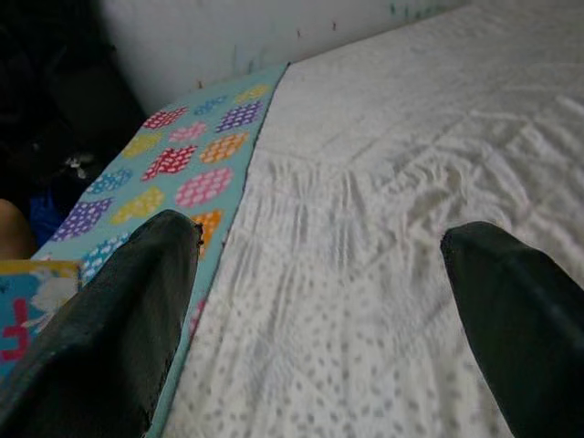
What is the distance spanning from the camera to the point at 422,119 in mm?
654

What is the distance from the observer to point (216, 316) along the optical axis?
0.450 metres

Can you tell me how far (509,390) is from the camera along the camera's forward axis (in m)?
0.076

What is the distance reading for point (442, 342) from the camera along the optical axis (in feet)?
1.063

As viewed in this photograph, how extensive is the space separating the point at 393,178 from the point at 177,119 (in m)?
0.833

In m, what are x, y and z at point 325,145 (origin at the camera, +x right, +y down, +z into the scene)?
(0.066, -0.136, 0.708)

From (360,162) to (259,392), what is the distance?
1.283 ft

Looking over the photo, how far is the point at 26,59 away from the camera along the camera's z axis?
1003 mm

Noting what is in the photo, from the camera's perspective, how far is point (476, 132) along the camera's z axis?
562 millimetres

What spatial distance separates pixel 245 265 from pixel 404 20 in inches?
41.94

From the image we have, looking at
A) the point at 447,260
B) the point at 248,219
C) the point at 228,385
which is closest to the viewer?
the point at 447,260

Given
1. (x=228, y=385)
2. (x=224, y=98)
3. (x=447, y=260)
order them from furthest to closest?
(x=224, y=98)
(x=228, y=385)
(x=447, y=260)

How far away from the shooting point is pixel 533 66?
0.667 m

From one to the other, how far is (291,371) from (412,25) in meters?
1.141

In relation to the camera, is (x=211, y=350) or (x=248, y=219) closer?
(x=211, y=350)

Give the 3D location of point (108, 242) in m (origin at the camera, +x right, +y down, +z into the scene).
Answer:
(-0.348, 0.048, 0.714)

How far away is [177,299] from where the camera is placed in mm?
86

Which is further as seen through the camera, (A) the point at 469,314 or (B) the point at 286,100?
(B) the point at 286,100

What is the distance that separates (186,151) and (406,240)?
0.665 m

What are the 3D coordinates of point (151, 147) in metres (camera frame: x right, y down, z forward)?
(-0.392, -0.197, 1.052)

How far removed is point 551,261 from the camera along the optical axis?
2.88 inches

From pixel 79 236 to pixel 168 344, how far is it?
2.664 feet

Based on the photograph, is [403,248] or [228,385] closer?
[228,385]
